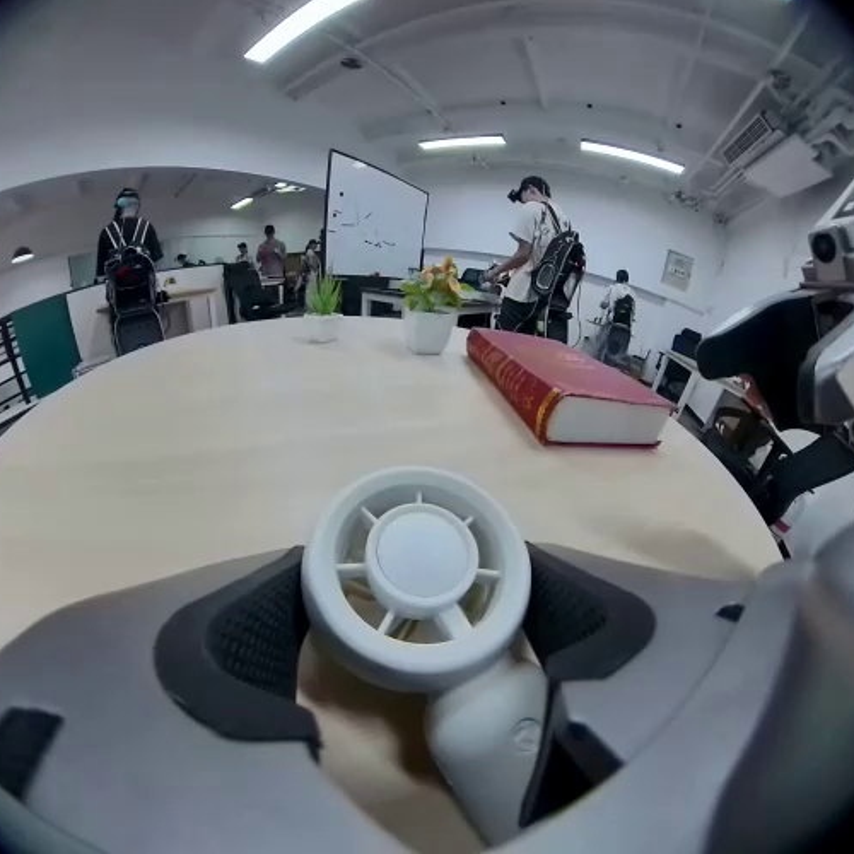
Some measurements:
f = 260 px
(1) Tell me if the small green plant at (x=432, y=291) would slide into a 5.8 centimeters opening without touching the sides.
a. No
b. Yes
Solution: a
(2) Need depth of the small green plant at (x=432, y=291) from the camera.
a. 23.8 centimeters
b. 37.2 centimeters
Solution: b
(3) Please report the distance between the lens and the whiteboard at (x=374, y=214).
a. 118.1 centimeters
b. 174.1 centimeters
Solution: b
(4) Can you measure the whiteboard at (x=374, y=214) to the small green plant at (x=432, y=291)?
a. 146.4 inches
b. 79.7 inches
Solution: b
